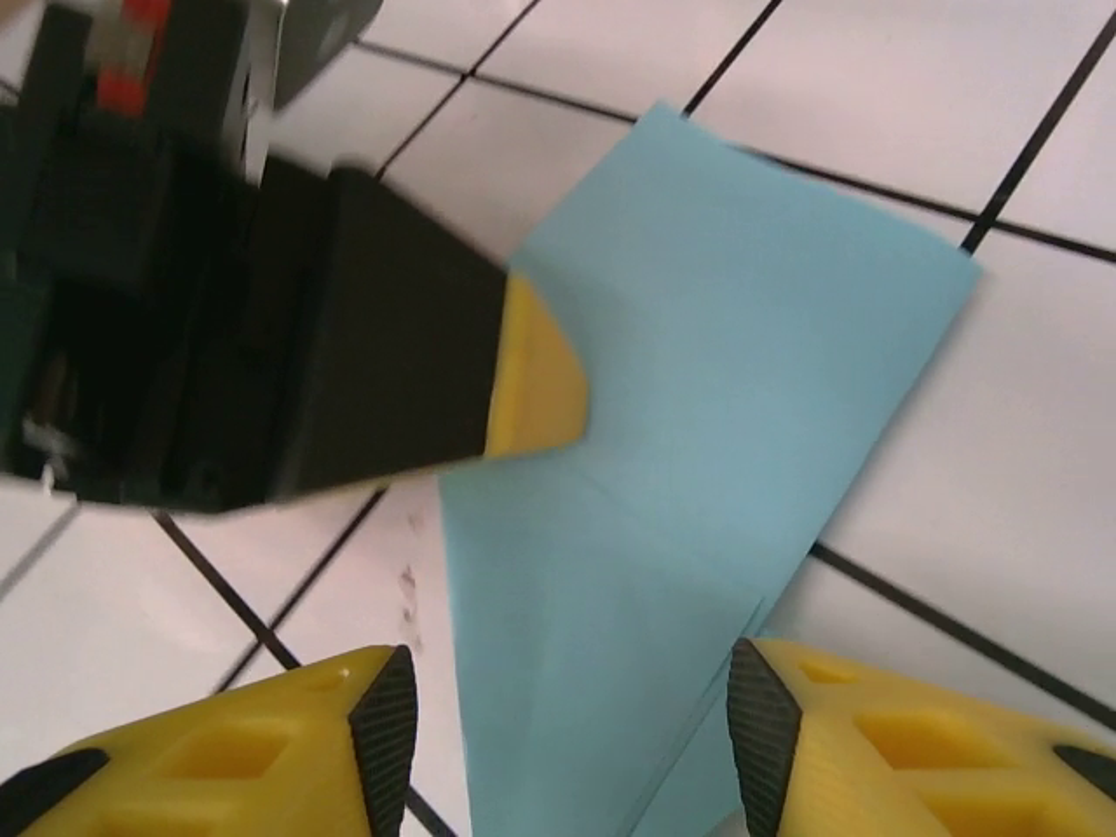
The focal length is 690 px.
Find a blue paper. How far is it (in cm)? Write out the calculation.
Pixel: (754, 318)
Edges: (469, 790), (794, 174)
Size in pixels = √((794 − 469)² + (790 − 174)²) = 696 px
True size ≈ 18.8 cm
Depth = focal length × true size ÷ size in pixels = 690 × 18.8 ÷ 696 = 18.6 cm
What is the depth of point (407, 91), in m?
0.290
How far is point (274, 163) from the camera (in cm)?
11.8
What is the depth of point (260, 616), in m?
0.196
